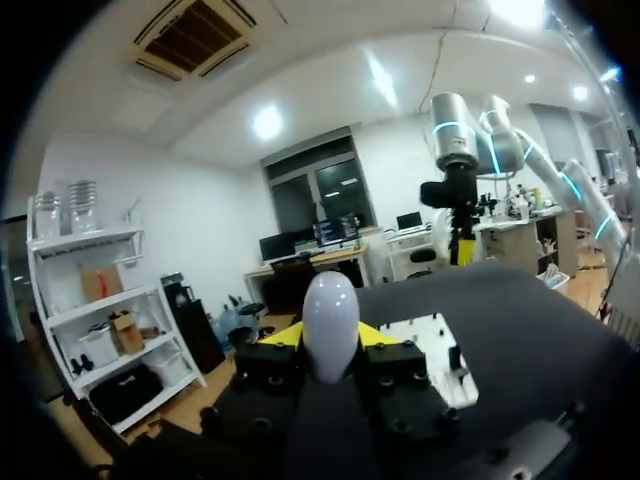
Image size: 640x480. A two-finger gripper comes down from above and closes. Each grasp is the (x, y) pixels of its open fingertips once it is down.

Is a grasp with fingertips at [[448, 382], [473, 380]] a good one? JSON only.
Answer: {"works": true}

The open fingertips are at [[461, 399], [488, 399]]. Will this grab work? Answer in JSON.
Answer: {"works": false, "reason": "misses"}

